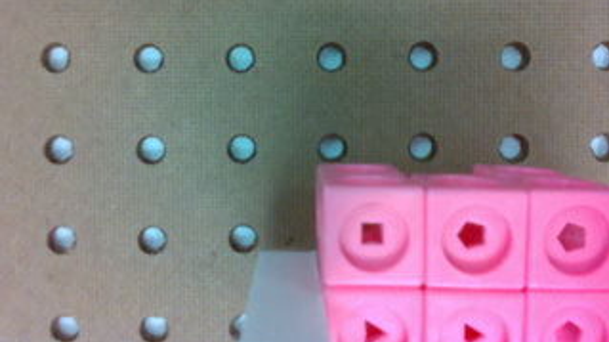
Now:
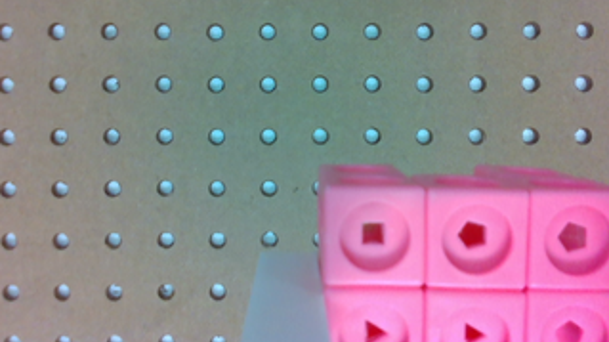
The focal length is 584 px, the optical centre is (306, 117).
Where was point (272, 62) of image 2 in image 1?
[247, 19]
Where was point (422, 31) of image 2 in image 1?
out of view
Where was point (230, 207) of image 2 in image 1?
[174, 272]
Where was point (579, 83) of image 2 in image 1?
out of view
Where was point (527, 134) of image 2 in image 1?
out of view
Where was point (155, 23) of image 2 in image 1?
out of view
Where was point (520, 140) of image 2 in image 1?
out of view
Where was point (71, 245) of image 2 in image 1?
out of view
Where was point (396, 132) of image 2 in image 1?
[464, 142]
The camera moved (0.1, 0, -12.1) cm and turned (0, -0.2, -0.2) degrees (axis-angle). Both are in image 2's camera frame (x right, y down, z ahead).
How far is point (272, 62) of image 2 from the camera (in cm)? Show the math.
Same point in image 1: (247, 19)
Lens distortion: small
Without the rotation = (247, 19) rotated by (0, 0.2, 0.2) degrees = (249, 19)
Shift in y = 19 - 62 = -43 px
Pixels from centre = 19 - 117 = -98 px
Depth = (focal length * move down - pixels from centre * move ahead) / shift = (584 * 0 - (-98) * (-12.1)) / (-43) = (0 - 1185.8) / (-43) = -1185.8 / (-43) = 27.6 cm
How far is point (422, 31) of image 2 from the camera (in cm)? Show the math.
Same point in image 1: out of view, so can't triangulate
Estimated depth: about 28.5 cm
